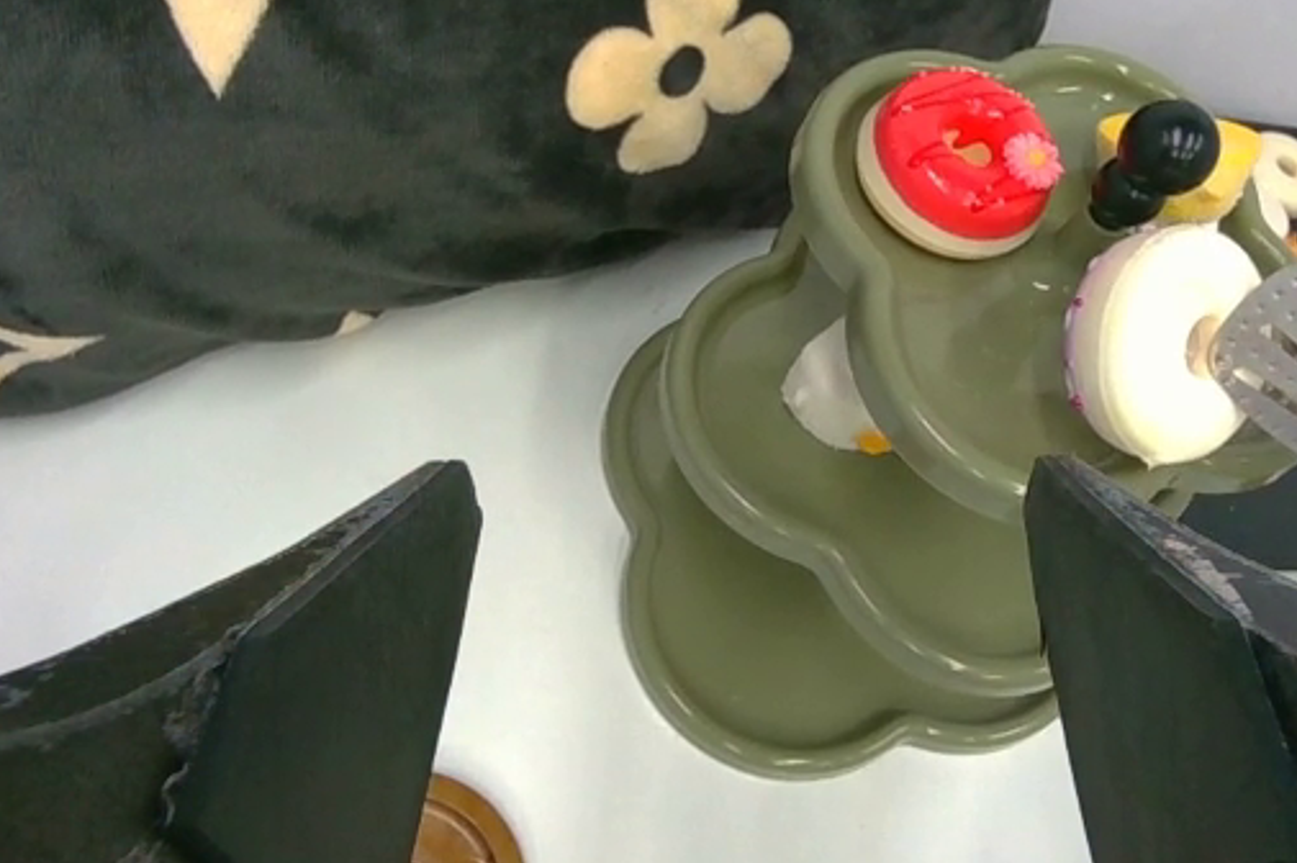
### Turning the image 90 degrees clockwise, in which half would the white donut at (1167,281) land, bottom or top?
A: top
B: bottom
B

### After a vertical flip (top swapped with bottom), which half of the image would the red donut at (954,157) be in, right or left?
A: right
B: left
A

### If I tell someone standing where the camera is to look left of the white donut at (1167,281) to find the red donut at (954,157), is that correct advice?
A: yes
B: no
A

